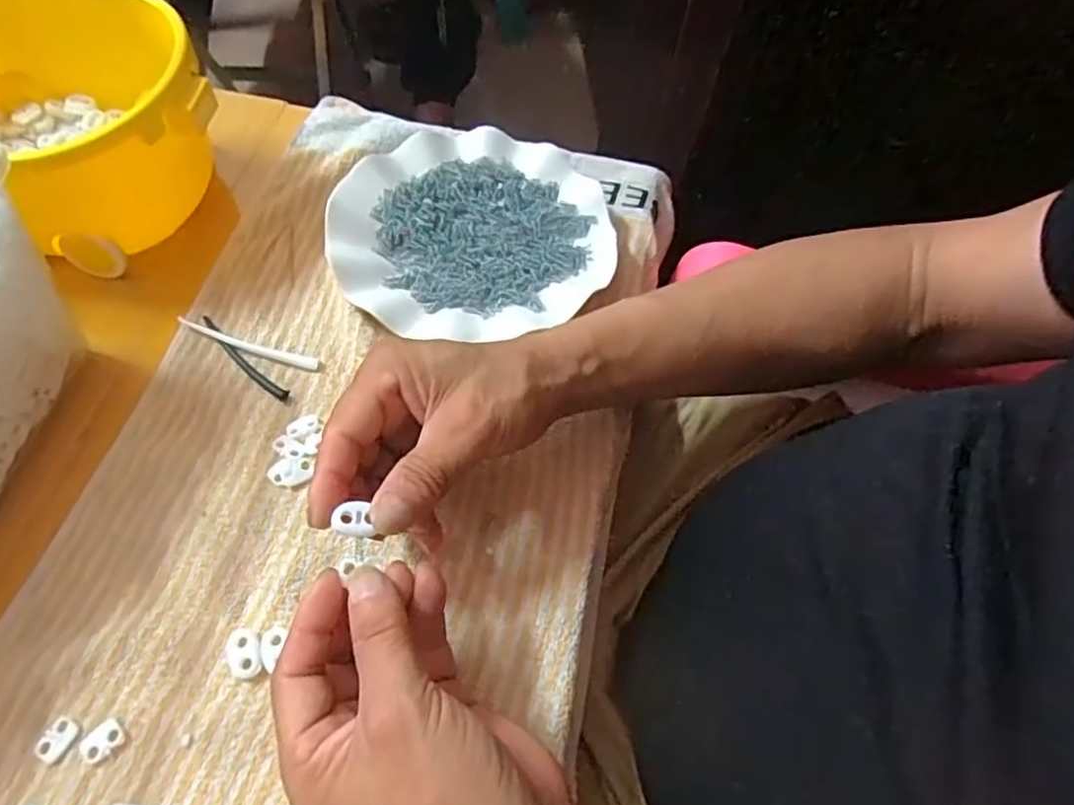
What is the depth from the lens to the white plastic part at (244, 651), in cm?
31.7
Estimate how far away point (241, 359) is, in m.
0.402
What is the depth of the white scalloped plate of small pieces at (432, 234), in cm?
43.8
